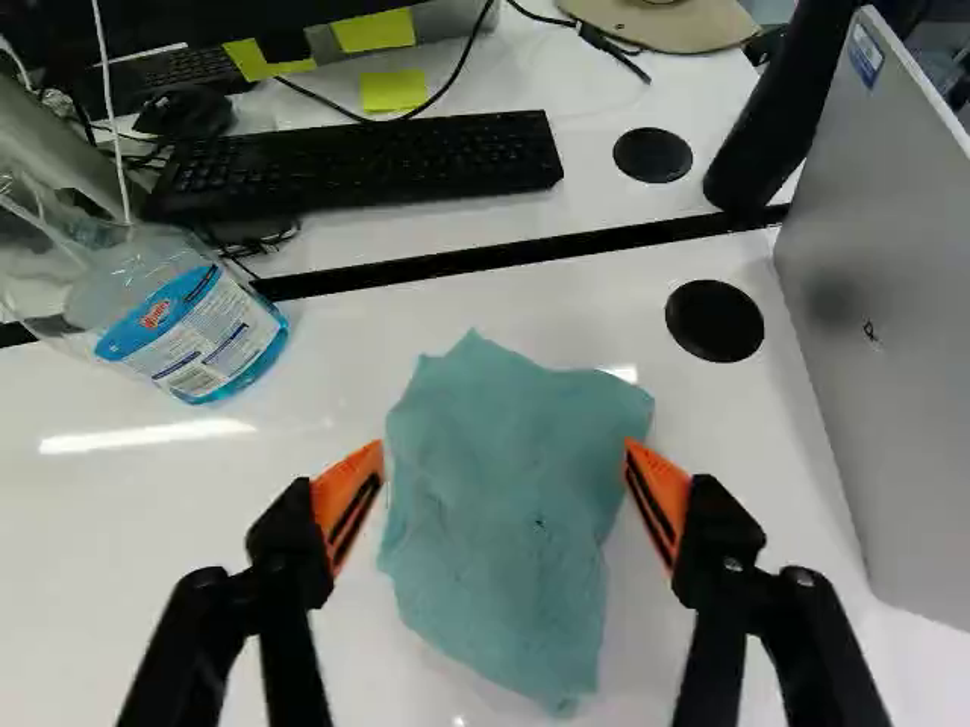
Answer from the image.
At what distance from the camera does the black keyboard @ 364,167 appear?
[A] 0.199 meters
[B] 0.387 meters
B
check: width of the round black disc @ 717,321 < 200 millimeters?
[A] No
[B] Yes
B
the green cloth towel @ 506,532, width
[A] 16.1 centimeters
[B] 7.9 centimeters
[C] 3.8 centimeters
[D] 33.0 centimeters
A
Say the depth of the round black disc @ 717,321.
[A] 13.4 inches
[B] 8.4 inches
A
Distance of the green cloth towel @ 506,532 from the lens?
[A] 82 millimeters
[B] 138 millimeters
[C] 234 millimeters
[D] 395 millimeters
C
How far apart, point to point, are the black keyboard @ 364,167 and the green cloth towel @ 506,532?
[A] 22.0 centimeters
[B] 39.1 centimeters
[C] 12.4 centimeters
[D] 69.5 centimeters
B
